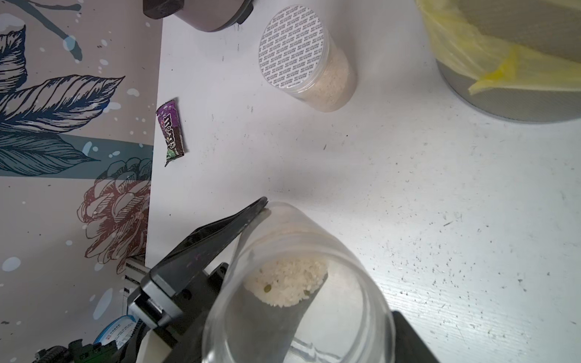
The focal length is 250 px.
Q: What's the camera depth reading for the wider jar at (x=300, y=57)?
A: 267 mm
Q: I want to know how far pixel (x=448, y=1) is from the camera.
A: 133 mm
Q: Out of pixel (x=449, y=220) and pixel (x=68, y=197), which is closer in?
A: pixel (x=449, y=220)
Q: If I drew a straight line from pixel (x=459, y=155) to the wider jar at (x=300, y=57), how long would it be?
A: 216 mm
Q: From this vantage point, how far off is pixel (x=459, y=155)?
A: 294 mm
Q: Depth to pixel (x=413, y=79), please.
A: 321 mm
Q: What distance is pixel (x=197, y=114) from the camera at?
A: 526 mm
